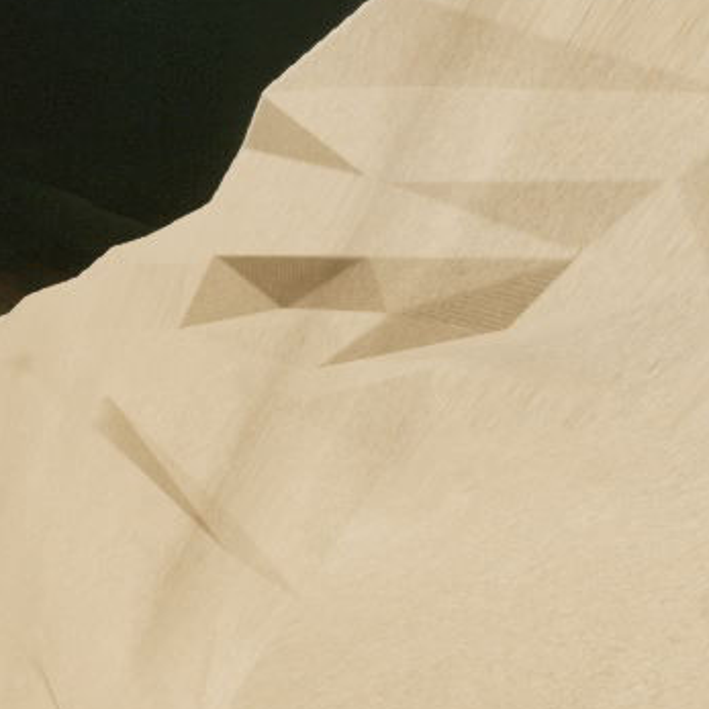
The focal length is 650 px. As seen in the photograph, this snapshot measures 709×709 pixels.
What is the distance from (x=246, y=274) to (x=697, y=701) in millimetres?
3539

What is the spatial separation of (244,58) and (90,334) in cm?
3146

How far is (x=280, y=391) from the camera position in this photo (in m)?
4.03

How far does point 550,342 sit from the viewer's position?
9.01ft

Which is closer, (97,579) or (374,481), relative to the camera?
(374,481)

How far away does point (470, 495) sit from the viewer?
246 cm

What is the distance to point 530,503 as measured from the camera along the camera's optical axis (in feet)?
7.45

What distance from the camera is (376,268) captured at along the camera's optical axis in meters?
3.51

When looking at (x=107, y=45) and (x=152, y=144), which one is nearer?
(x=107, y=45)

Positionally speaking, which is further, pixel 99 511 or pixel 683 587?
pixel 99 511

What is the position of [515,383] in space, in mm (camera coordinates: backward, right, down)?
(-2646, 617, 130)

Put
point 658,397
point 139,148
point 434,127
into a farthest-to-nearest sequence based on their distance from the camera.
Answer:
point 139,148 → point 434,127 → point 658,397

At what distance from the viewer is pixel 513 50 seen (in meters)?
3.24

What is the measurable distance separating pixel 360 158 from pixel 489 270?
40.7 inches

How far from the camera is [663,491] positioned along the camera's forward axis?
1983 millimetres

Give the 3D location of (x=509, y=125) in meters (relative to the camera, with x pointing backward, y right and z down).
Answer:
(-3.17, 0.67, -0.99)

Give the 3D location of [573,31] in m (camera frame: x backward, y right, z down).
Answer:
(-3.05, 0.88, -1.31)

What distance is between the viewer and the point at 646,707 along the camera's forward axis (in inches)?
57.7

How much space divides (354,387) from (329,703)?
5.47ft

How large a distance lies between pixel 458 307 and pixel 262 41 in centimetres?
3431

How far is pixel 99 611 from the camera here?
15.1 ft

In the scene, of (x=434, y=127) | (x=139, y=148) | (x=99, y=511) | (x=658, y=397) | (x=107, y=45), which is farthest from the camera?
(x=139, y=148)

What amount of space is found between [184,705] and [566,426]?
9.79ft
